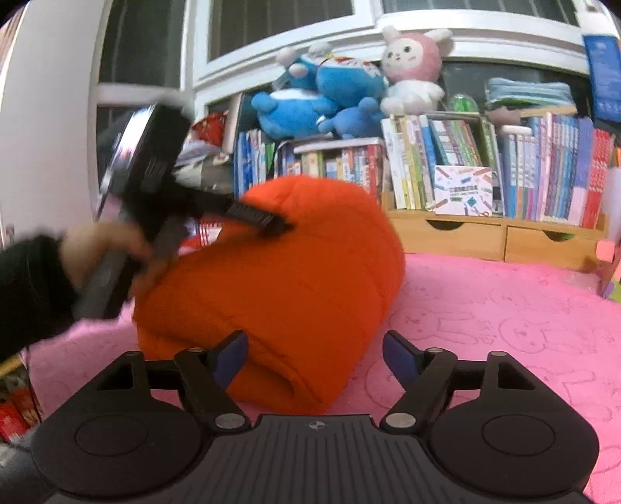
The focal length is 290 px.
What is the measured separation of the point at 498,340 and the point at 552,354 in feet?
0.217

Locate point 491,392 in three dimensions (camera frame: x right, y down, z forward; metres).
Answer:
(0.046, 0.033, 0.061)

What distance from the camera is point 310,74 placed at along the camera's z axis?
1.832 feet

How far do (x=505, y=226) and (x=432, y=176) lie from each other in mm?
188

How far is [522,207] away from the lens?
1.473 feet

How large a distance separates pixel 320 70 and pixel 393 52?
0.594ft

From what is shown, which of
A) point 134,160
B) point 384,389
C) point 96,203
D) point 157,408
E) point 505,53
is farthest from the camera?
point 96,203

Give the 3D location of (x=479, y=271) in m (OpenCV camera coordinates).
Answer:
(0.281, 0.006, 0.449)

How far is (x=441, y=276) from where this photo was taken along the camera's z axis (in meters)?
0.441

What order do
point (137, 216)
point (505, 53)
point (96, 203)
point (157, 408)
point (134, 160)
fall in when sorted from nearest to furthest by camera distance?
point (157, 408), point (134, 160), point (137, 216), point (505, 53), point (96, 203)

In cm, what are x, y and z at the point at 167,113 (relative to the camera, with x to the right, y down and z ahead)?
(-10.7, -11.2, 16.9)

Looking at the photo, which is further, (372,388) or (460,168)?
(460,168)

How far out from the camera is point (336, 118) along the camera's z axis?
1.933 feet

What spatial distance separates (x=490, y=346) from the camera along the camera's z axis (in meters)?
0.252

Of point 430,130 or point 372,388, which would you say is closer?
point 372,388

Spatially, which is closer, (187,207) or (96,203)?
(187,207)

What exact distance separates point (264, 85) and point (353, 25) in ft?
1.123

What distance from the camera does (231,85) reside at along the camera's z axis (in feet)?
2.735

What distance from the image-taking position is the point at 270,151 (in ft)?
2.111

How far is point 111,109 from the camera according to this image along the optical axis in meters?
0.642

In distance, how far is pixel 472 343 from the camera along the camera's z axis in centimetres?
26.4

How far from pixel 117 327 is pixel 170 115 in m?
0.299

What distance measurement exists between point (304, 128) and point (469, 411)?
0.660 meters
